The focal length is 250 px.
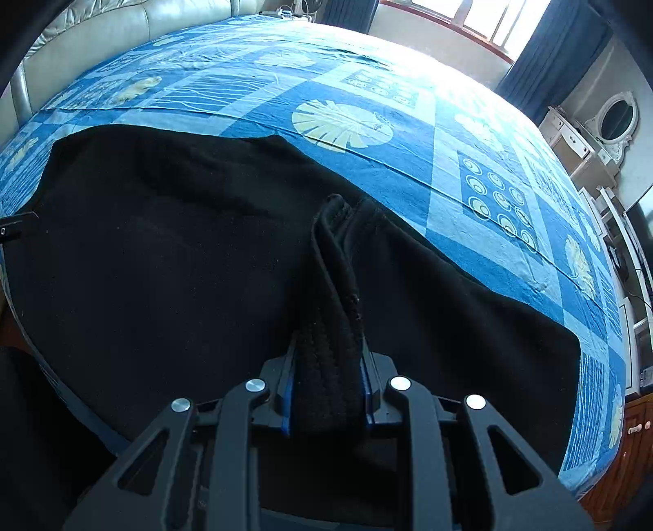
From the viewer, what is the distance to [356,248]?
14.1cm

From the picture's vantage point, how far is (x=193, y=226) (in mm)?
136

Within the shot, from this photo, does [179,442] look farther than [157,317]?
No

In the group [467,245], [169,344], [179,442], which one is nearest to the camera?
[179,442]

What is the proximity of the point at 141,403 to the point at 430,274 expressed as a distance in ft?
0.558

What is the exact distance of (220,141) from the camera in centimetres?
16.3

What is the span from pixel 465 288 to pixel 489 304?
1.09 inches

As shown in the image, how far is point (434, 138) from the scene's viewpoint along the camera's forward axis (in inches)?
12.02

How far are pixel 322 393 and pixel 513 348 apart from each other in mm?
140

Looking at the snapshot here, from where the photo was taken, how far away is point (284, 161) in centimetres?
16.4

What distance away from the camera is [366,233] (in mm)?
148

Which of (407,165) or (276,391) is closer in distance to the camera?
(276,391)

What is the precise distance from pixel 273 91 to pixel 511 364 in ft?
1.347

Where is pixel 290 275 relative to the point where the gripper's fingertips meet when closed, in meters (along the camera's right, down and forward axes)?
(-0.021, -0.036, 0.004)

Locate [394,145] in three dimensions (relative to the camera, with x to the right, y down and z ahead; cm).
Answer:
(7.9, -15.3, 26.3)

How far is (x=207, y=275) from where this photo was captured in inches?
4.89

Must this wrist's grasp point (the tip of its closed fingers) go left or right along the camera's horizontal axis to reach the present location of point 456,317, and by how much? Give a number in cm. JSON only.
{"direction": "right", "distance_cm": 7.4}

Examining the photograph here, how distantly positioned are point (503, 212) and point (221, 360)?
339mm

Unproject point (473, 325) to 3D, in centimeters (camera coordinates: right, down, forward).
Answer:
(8.7, 3.1, 13.0)

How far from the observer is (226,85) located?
27.8 centimetres

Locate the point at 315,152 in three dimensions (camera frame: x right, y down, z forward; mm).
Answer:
(-13, -117, 221)

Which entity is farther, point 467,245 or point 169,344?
point 467,245

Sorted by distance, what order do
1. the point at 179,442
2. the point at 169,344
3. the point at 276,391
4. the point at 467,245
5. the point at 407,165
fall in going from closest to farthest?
1. the point at 179,442
2. the point at 276,391
3. the point at 169,344
4. the point at 467,245
5. the point at 407,165

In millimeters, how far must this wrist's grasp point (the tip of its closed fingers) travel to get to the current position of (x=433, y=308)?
61

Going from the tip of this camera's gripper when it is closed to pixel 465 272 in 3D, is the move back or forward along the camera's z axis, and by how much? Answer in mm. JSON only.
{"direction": "forward", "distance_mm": 61}

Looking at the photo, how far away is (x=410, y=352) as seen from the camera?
12.2cm

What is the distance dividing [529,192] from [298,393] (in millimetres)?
486
